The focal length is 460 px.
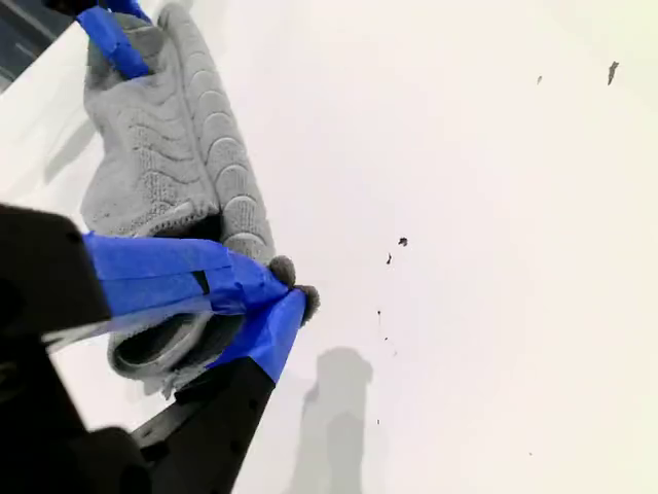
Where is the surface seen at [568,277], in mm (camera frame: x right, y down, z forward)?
(70, 9, 140)

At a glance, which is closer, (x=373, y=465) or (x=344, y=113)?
(x=373, y=465)

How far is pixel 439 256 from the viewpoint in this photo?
16.4 centimetres

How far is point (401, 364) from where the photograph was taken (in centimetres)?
15.6

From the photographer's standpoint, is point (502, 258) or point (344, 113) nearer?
point (502, 258)

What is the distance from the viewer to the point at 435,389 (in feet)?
0.48

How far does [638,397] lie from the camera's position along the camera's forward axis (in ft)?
0.39

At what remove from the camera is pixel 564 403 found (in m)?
0.13

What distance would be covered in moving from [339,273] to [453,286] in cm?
4.6

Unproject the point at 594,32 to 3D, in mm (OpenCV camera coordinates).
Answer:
(91, -74, 162)

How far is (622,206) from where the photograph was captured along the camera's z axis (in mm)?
139

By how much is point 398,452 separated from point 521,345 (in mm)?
50

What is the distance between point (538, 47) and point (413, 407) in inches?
5.36

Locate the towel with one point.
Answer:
(155, 154)

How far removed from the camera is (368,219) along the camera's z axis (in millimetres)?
186

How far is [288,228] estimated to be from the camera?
0.21m

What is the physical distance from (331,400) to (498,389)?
0.06 m

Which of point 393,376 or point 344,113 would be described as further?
point 344,113
